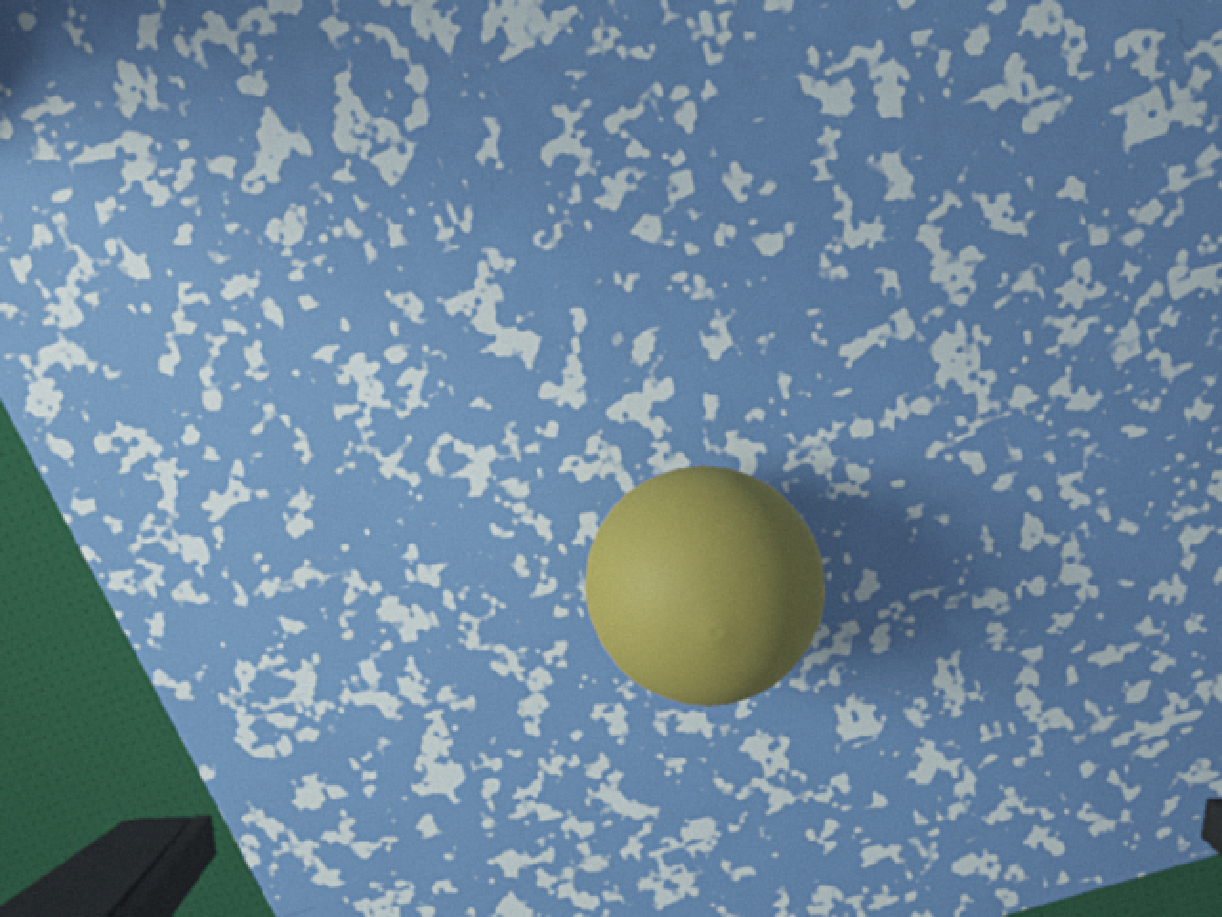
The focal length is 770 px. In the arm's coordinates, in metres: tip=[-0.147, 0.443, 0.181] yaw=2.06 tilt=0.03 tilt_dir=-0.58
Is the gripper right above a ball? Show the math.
Ball: at (705, 585)
Going straight down, the gripper lands at: (667, 548)
Offset right in the picture ≈ 0.009 m
Offset up in the picture ≈ -0.007 m
Picture right, in the arm's axes = (cos(yaw), sin(yaw)) = (cos(2.06), sin(2.06)) = (-0.470, 0.883)
Picture up, in the arm's axes = (-sin(yaw), cos(yaw)) = (-0.883, -0.470)
Move = offset right * picture right + offset up * picture up = 0.009 * (-0.470, 0.883) + (-0.007) * (-0.883, -0.470) = (0.002, 0.011) m
Goal = tip + move = (-0.147, 0.443) + (0.002, 0.011) = (-0.145, 0.454) m
Length of the move = sqrt(0.002^2 + 0.011^2) = 0.011 m
Lined up (within 0.02 m)? 0.011 < 0.02, so yes
